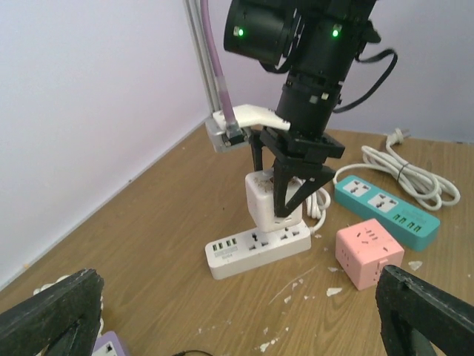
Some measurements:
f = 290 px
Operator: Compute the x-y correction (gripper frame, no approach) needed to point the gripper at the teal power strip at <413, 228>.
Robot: 0.249 m right / 0.162 m down
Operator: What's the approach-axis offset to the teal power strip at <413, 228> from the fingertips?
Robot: approximately 0.266 m
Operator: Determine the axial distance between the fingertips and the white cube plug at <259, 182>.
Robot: approximately 0.240 m
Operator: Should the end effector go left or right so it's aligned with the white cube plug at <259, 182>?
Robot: right
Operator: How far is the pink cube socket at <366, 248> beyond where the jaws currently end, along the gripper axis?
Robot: approximately 0.218 m
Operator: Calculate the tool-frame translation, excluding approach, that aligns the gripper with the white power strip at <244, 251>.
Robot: 0.012 m right / 0.204 m down
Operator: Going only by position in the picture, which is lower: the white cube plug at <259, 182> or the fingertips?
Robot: the fingertips
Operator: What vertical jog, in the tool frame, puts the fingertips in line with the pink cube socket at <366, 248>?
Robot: 0.158 m down
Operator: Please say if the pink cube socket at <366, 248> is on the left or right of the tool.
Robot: right
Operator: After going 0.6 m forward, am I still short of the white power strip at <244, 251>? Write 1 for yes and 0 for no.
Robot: 0
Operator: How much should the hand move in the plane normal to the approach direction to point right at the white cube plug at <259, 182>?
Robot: 0.027 m right / 0.078 m down
